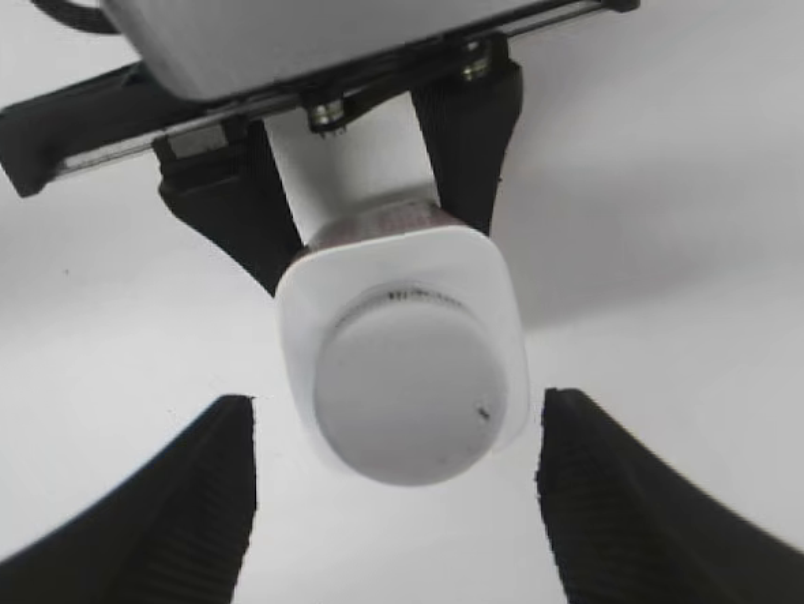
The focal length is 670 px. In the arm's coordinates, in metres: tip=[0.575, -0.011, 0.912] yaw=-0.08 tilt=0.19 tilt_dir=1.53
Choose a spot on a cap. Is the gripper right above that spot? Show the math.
Cap: pixel (405, 389)
Spot straight below the gripper: (401, 420)
Gap right in the picture ≈ 0.002 m
Gap up in the picture ≈ 0.006 m
Picture right, in the arm's axes = (cos(yaw), sin(yaw)) = (cos(-0.08), sin(-0.08)) = (0.997, -0.080)
Picture up, in the arm's axes = (-sin(yaw), cos(yaw)) = (0.080, 0.997)
Move = gap right × picture right + gap up × picture up = 0.002 × (0.997, -0.080) + 0.006 × (0.080, 0.997) = (0.002, 0.006) m
New position = tip + move = (0.575, -0.011) + (0.002, 0.006) = (0.577, -0.005) m
Distance to move = √(0.002² + 0.006²) = 0.006 m
Lined up (within 0.02 m)? 0.006 < 0.02, so yes
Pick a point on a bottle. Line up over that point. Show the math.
Bottle: pixel (493, 292)
Spot straight below the gripper: (401, 420)
Gap right in the picture ≈ 0.021 m
Gap up in the picture ≈ 0.020 m
Picture right, in the arm's axes = (cos(yaw), sin(yaw)) = (cos(-0.08), sin(-0.08)) = (0.997, -0.080)
Picture up, in the arm's axes = (-sin(yaw), cos(yaw)) = (0.080, 0.997)
Move = gap right × picture right + gap up × picture up = 0.021 × (0.997, -0.080) + 0.020 × (0.080, 0.997) = (0.023, 0.018) m
New position = tip + move = (0.575, -0.011) + (0.023, 0.018) = (0.598, 0.007) m
Distance to move = √(0.023² + 0.018²) = 0.029 m
Already lined up (within 0.02 m)? 0.029 ≥ 0.02, so no
